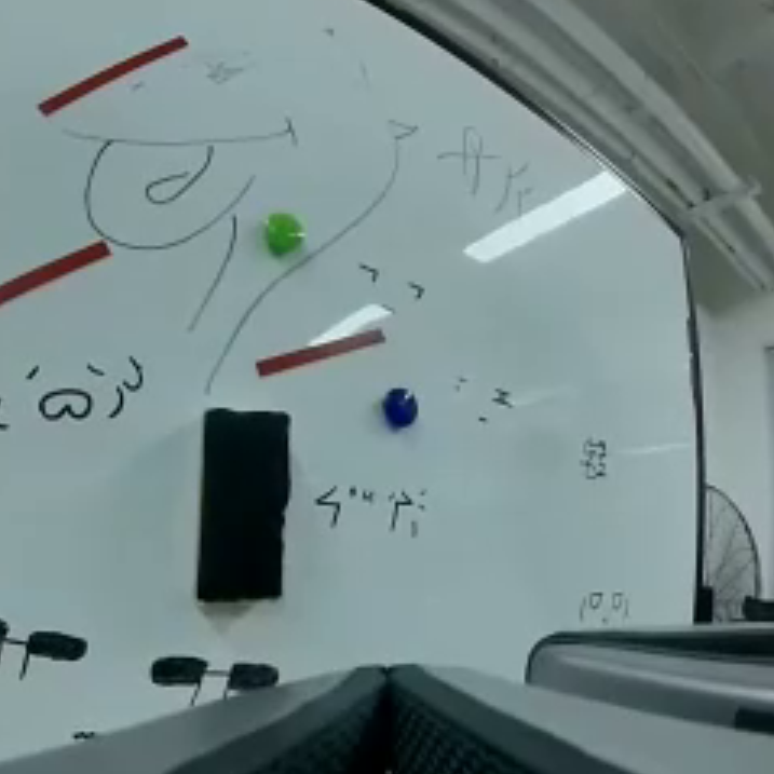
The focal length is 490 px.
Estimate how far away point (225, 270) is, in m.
0.309
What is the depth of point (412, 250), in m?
0.396
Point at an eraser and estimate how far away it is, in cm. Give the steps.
Location: (244, 506)
Endpoints: (240, 601), (247, 413)
Span in pixels = √((247 − 240)² + (601 − 413)²) = 188 px
True span ≈ 10.8 cm
Depth = focal length × true span ÷ span in pixels = 490 × 10.8 ÷ 188 = 28.1 cm
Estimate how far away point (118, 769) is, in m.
0.061
